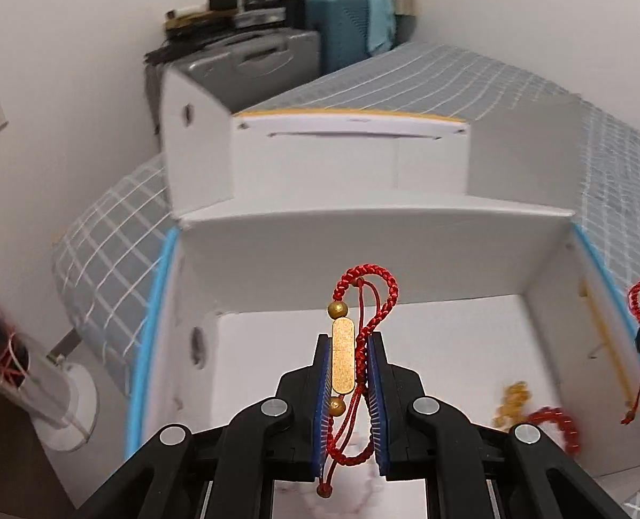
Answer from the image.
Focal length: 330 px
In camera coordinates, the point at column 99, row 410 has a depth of 28.8 in.
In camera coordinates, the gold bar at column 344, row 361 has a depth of 4.3 in.
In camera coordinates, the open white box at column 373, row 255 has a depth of 10.1 in.
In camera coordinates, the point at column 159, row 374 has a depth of 6.3 in.
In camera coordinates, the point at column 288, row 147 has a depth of 16.6 in.
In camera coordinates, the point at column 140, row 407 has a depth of 5.4 in.
